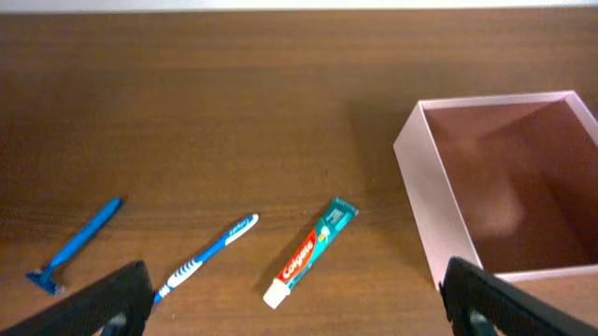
- How big is the gap between the gripper tips and the blue-white toothbrush near (241, 228)? Reply in plain English.
- The distance from the fingertips to the blue-white toothbrush near (241, 228) is 10 in.
- What distance is the toothpaste tube near (341, 211) from the robot's fingertips? Reply in plain English.
- The gap between the jaw tips and the toothpaste tube near (341, 211) is about 11 in.
